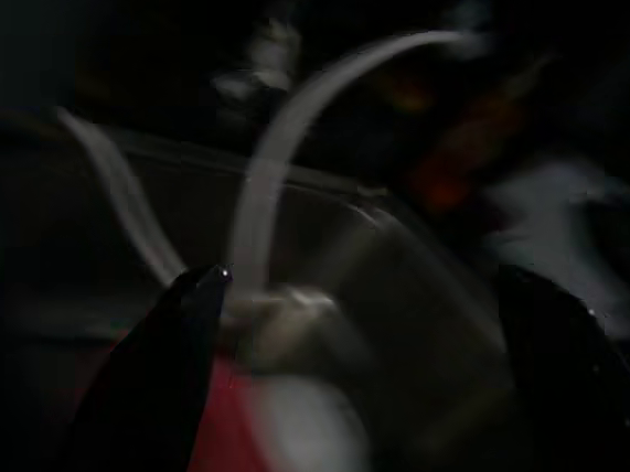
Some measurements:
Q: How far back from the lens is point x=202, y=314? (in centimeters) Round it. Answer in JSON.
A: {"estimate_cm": 9}
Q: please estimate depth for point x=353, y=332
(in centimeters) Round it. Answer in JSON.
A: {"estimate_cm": 59}
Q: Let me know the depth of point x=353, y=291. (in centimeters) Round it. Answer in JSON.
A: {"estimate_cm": 61}
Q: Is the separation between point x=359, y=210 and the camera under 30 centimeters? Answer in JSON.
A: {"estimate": false}
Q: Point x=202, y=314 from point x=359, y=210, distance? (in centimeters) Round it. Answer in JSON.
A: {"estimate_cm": 50}
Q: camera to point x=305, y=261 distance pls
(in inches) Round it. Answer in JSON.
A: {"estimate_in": 24}
